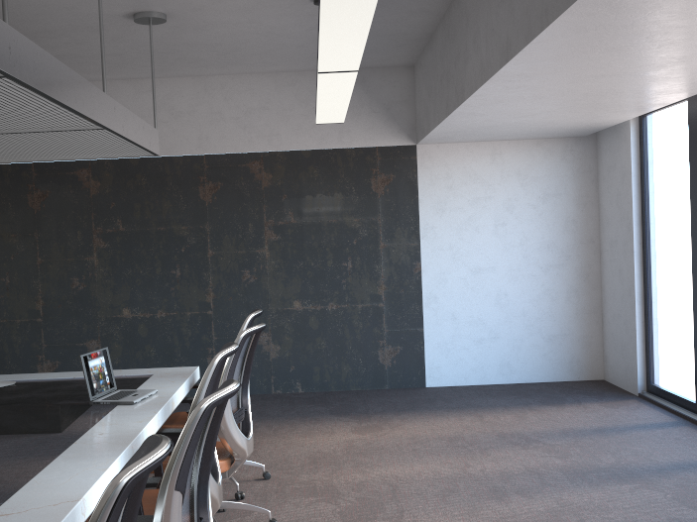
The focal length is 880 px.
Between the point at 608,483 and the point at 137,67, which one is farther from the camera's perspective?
the point at 137,67

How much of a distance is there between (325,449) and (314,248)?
295 centimetres

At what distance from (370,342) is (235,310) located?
1453 mm

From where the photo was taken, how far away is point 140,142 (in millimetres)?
5886

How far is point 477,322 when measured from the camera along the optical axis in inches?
365

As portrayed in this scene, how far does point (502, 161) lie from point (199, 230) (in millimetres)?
3227

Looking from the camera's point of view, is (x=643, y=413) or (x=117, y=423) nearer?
(x=117, y=423)

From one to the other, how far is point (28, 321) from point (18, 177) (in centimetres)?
151

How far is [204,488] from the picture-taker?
298 centimetres

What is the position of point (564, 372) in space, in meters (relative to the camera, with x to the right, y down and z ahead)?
(2.26, 1.18, 9.33)

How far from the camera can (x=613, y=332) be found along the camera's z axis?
9.00 meters

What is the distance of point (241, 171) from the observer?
9.14 meters

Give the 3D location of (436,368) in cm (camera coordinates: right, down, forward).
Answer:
(92, 114, 928)

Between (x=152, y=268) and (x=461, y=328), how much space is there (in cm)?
330

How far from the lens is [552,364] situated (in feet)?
30.6

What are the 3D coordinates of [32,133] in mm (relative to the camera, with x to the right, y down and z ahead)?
(-1879, -760, 5146)

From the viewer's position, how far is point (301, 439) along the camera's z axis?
706 cm

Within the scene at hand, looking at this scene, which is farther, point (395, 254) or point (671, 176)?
point (395, 254)

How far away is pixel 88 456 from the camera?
3.59 m

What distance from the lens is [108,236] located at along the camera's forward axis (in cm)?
909

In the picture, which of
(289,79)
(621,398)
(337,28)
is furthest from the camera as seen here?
(289,79)

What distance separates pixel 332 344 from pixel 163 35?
366 cm

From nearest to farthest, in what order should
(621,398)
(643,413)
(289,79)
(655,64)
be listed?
1. (655,64)
2. (643,413)
3. (621,398)
4. (289,79)
